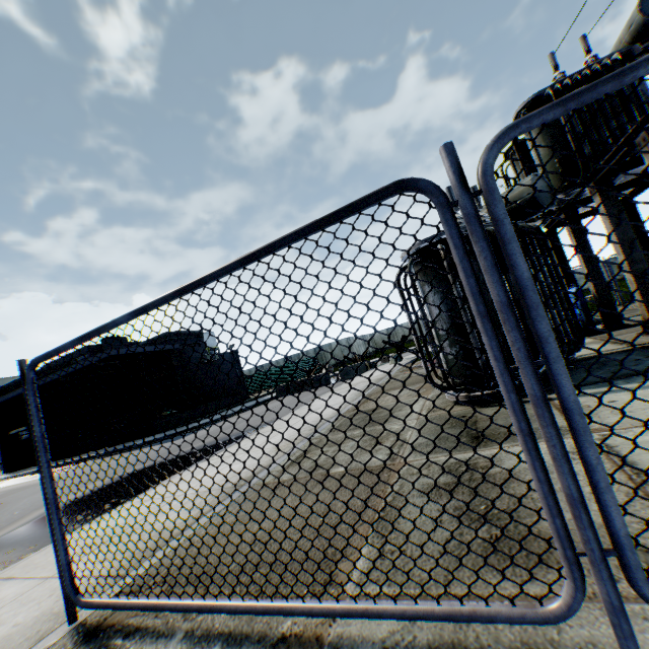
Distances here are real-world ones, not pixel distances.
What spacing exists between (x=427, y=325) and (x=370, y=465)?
103 inches

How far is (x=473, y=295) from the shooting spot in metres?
1.43

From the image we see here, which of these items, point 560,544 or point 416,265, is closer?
point 560,544

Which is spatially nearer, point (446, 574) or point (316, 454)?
point (446, 574)

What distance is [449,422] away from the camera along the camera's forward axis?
16.2ft

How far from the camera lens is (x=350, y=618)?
1.86m

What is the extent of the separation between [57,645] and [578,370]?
7.38 metres

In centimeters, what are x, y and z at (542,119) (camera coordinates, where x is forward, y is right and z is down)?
(132, 89, -84)

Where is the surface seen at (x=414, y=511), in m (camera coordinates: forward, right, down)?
(2.77, 0.76, 1.59)

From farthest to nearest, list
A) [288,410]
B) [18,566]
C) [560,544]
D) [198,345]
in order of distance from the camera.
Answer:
[198,345] > [288,410] > [18,566] > [560,544]

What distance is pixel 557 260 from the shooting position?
10.9 m

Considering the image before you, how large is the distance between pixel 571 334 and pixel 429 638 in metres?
5.61

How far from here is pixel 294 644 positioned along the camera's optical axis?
1.79 metres

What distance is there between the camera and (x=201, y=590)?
101 inches

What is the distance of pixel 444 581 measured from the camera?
6.29 ft

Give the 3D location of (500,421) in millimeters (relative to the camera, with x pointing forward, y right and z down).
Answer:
(4324, 2345, 1291)

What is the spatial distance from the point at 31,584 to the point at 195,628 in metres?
2.95

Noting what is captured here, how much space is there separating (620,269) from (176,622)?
3.32 m

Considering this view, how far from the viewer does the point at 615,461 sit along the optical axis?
8.55 ft

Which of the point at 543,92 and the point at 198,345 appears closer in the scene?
the point at 543,92

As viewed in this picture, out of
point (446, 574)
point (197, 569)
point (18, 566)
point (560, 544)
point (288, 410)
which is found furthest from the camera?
point (288, 410)

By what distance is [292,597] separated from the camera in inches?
85.2

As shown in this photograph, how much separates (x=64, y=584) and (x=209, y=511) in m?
1.72
